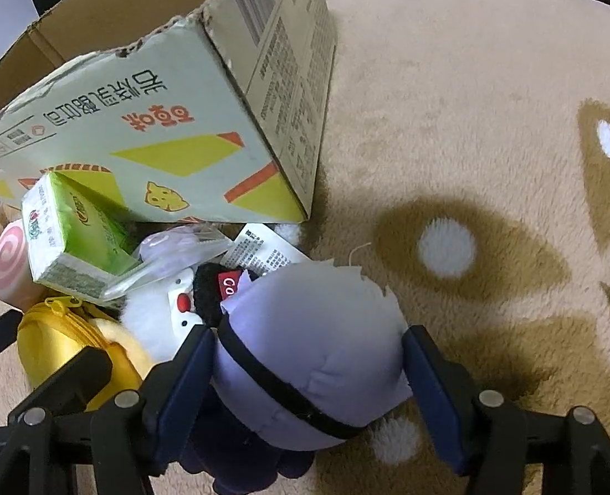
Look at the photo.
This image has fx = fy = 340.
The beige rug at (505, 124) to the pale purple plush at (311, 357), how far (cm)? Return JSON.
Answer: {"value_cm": 15}
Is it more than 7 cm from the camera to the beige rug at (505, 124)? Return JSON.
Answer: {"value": true}
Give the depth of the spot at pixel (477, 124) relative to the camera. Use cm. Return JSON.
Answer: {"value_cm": 16}
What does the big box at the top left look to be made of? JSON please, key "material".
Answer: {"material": "cardboard"}
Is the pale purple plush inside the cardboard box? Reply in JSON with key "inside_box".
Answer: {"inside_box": false}
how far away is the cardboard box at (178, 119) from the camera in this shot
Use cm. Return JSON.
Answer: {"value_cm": 9}
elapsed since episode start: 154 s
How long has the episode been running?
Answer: It has been running for 154 s.
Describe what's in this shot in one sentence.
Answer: A black gripper is around a pale purple plush with a black band, next to a cardboard box and a pile of small colourful items on a beige and brown patterned rug.
